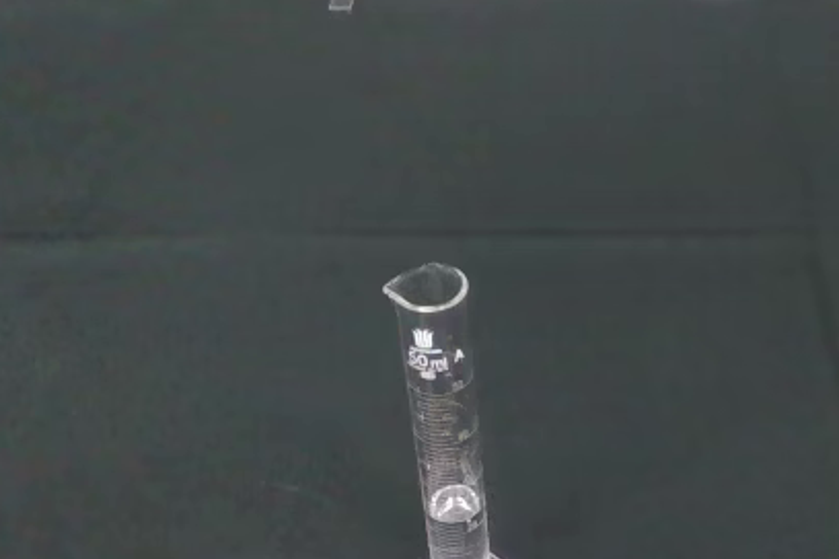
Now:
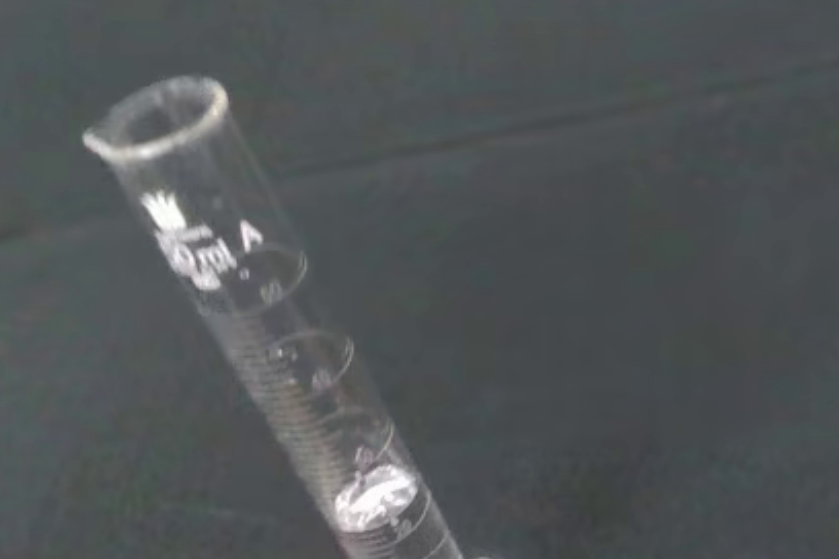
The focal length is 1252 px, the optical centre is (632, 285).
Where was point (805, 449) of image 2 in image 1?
[696, 508]
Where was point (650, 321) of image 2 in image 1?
[599, 401]
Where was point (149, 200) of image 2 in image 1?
[417, 332]
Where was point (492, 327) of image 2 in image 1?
[485, 385]
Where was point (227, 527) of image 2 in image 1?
[293, 498]
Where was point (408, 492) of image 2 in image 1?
[477, 503]
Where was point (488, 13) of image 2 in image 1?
[481, 124]
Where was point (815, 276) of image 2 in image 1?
[713, 390]
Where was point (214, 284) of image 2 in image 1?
[431, 377]
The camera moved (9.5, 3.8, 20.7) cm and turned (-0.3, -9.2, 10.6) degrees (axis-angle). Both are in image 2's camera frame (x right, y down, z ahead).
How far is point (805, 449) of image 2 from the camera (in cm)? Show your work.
Match in image 1: (696, 508)
Lens distortion: small
Without the rotation = (696, 508) rotated by (0.3, 9.2, -10.6) degrees = (940, 472)
Shift in x = 940 - 805 = 135 px
Pixels from centre = 940 - 632 = 308 px
Depth = (focal length * move right - pixels from centre * move ahead) / shift = (1252 * 9.5 - 308 * 20.7) / 135 = (11894 - 6375.6) / 135 = 5518.4 / 135 = 40.9 cm
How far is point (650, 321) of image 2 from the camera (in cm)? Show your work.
Match in image 1: (599, 401)
Lens distortion: small
Without the rotation = (599, 401) rotated by (0.3, 9.2, -10.6) degrees = (822, 381)
Shift in x = 822 - 650 = 172 px
Pixels from centre = 822 - 632 = 190 px
Depth = (focal length * move right - pixels from centre * move ahead) / shift = (1252 * 9.5 - 190 * 20.7) / 172 = (11894 - 3933) / 172 = 7961 / 172 = 46.3 cm
